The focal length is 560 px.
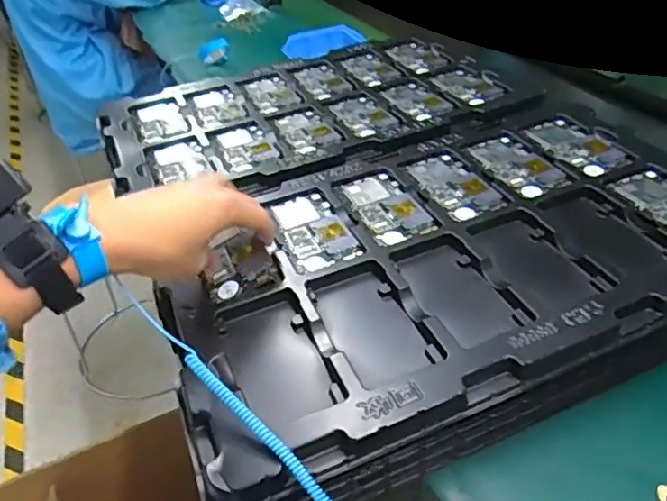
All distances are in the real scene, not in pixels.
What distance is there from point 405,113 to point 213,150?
0.25 meters

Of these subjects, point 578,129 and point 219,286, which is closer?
point 219,286

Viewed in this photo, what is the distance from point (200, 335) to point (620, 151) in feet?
1.61

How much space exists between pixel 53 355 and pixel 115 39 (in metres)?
0.95

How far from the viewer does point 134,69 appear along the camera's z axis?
1737 mm

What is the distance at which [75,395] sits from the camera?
1.34m

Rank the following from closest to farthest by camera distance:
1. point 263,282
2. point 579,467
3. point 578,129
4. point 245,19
point 579,467
point 263,282
point 578,129
point 245,19

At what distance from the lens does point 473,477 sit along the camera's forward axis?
42.2 cm

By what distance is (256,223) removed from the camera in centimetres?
48.5

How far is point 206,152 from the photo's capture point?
27.94 inches

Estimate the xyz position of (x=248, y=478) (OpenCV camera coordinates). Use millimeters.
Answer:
(-55, 147, 360)

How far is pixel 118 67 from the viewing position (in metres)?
1.68

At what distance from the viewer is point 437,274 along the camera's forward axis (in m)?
0.52

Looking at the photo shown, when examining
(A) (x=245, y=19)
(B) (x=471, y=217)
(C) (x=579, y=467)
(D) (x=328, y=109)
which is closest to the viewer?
(C) (x=579, y=467)

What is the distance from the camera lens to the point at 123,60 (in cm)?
170.4

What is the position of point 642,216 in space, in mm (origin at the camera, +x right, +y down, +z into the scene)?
(298, -33, 540)

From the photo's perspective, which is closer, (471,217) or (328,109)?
(471,217)

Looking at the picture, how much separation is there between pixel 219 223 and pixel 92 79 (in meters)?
1.48

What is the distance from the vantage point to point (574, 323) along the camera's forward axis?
1.428ft

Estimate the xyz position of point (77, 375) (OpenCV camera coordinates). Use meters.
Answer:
(-0.640, 0.313, 1.401)

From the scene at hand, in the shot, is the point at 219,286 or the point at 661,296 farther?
the point at 219,286

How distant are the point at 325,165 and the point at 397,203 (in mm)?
112

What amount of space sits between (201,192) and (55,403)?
117.0 cm
